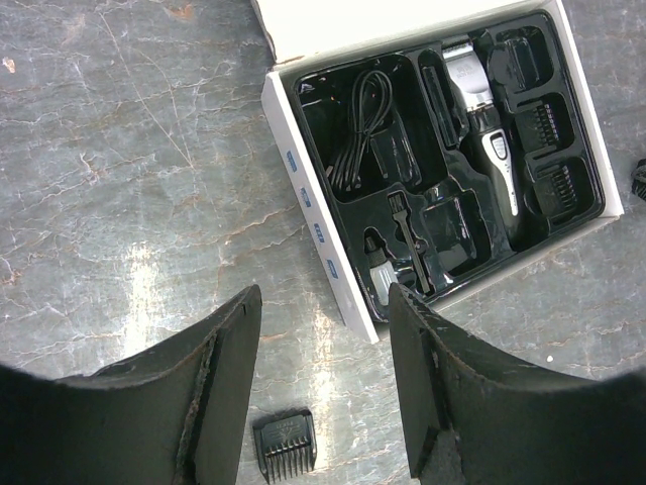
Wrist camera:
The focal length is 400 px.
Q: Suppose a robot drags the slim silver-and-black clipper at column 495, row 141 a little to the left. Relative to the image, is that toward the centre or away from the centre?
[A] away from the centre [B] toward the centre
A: B
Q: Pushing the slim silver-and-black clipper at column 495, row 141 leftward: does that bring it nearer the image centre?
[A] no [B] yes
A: B
